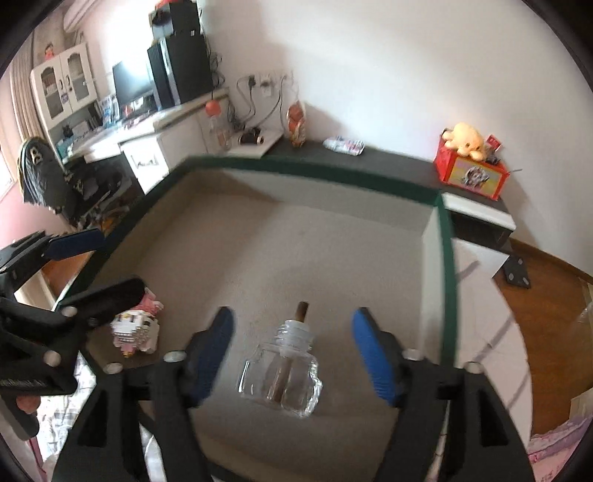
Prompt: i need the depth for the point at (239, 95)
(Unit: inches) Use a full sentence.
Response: The camera is separated from the point at (239, 95) by 38.7 inches.

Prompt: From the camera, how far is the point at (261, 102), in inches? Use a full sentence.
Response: From the lens, the point at (261, 102) is about 39.0 inches away.

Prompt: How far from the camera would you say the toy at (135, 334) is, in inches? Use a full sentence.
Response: The depth of the toy at (135, 334) is 5.2 inches.

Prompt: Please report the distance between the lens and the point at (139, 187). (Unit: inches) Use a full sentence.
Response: The point at (139, 187) appears at a camera distance of 68.8 inches.

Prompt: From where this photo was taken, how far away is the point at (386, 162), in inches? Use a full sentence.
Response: In this image, the depth of the point at (386, 162) is roughly 35.5 inches.

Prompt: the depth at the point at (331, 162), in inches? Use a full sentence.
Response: The estimated depth of the point at (331, 162) from the camera is 35.9 inches.

